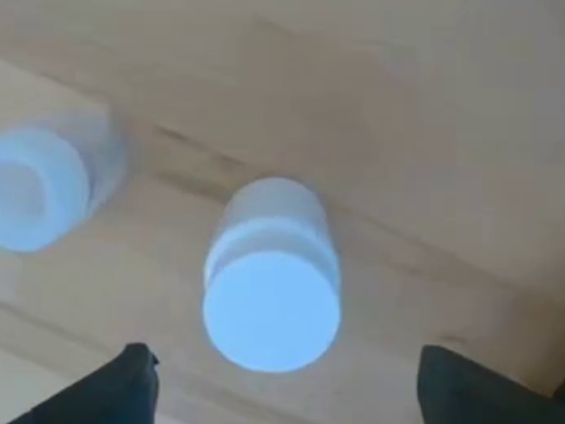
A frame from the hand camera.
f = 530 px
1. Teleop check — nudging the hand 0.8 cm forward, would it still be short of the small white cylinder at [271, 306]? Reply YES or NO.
YES
